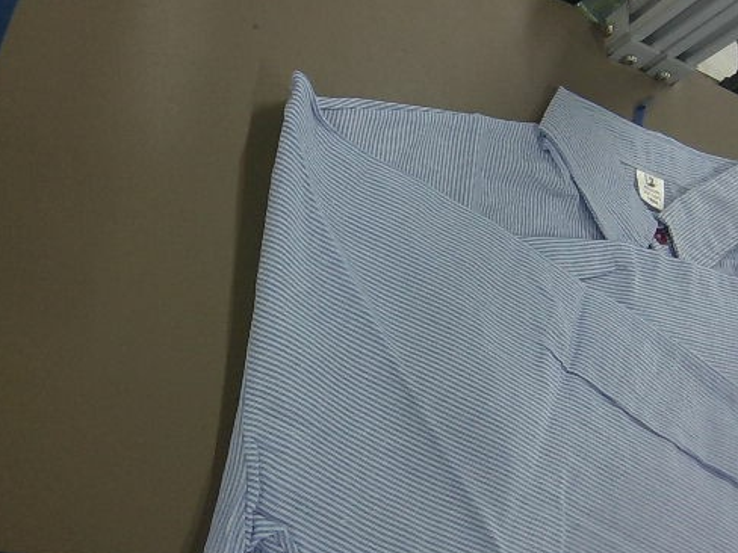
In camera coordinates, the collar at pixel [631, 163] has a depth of 49.1 centimetres.
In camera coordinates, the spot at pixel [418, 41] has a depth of 43.9 centimetres.
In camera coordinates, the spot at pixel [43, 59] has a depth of 32.4 centimetres.
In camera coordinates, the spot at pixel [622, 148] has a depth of 49.1 centimetres.
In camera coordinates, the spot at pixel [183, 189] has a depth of 33.8 centimetres.
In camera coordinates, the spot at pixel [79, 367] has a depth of 29.2 centimetres.
